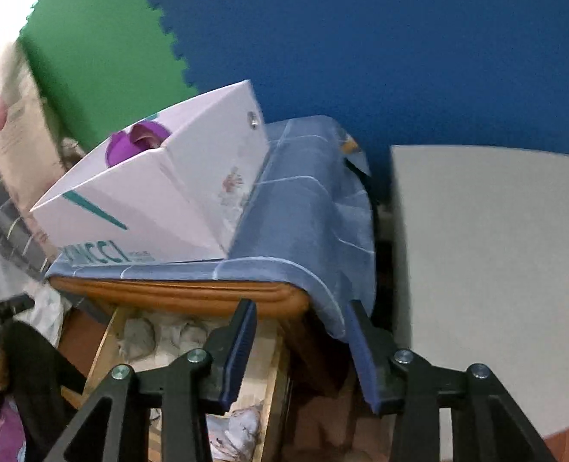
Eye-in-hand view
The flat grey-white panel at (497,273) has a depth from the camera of 17.3 cm.
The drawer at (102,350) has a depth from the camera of 38.0 cm.
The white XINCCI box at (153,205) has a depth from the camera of 19.4 cm.
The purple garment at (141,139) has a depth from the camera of 26.3 cm.
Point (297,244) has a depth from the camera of 22.6 cm.
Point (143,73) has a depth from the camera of 51.3 cm.
